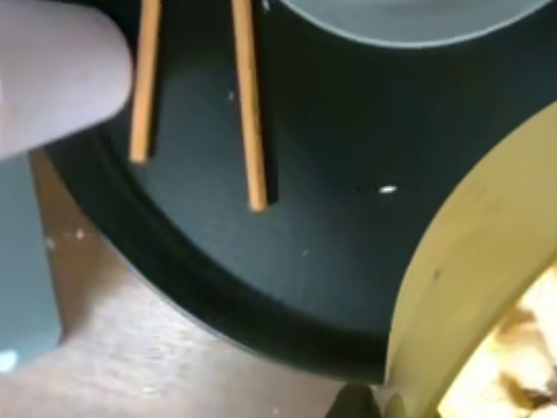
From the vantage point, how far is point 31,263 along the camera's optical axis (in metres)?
0.42

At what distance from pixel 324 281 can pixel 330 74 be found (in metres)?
0.10

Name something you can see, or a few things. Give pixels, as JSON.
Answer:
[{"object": "bowl", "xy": [492, 259]}]

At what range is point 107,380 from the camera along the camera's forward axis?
0.44 metres

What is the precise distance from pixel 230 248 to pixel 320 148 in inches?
3.14

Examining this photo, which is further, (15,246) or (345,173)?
(15,246)

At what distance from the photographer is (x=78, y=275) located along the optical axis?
1.399ft

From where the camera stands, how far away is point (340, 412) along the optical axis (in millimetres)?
83

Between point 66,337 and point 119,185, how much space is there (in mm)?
127

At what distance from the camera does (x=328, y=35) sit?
0.28 meters

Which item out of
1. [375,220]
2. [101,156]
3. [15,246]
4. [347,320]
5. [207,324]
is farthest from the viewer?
[15,246]

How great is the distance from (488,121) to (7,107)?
190 millimetres

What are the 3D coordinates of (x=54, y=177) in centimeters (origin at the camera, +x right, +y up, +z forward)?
(-12.8, 1.9, 41.0)

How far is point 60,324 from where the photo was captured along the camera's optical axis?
0.45m

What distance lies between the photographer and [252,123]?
0.31 metres

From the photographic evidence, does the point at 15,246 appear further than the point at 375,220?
Yes

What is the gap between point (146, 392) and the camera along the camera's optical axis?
1.389 ft

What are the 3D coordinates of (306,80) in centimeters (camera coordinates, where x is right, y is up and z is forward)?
(1.3, 5.7, 29.7)
